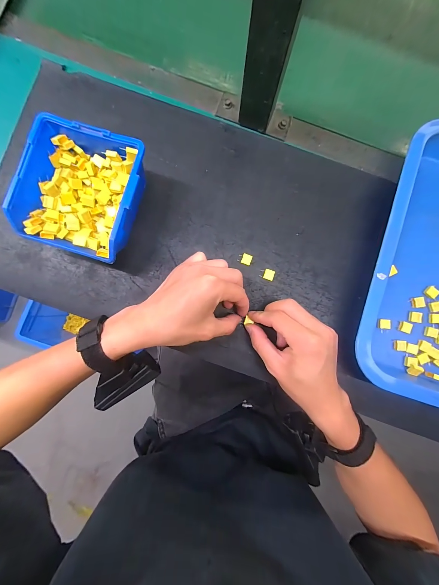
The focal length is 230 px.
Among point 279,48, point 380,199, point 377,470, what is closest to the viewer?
point 279,48

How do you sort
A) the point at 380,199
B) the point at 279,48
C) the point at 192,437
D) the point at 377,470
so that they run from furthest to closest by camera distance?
the point at 192,437, the point at 380,199, the point at 377,470, the point at 279,48

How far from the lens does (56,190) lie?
0.264 m

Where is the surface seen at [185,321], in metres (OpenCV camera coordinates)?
(-0.034, 0.029, 0.228)

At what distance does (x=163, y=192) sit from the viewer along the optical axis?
1.008 ft

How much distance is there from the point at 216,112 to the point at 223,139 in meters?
0.042

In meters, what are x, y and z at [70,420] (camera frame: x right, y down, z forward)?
(-0.645, 0.553, 0.973)

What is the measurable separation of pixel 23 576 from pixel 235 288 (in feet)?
1.002

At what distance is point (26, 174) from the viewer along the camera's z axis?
24.3 cm

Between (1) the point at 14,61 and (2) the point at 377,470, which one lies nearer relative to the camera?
(2) the point at 377,470

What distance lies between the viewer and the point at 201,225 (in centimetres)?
30.5

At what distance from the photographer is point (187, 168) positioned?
1.019 feet

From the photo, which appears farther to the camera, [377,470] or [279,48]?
[377,470]

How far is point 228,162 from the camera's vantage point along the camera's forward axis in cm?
30.9

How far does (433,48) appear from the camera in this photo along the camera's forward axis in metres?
0.323

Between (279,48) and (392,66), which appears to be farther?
(392,66)

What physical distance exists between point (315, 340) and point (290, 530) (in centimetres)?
23.4

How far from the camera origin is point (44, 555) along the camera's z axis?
0.212 m

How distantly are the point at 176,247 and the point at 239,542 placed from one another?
358 mm

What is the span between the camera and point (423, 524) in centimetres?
27.7

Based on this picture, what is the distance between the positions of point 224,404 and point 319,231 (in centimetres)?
34.9

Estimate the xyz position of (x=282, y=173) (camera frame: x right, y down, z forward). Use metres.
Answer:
(0.086, -0.162, 0.311)

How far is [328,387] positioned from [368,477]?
0.142 metres
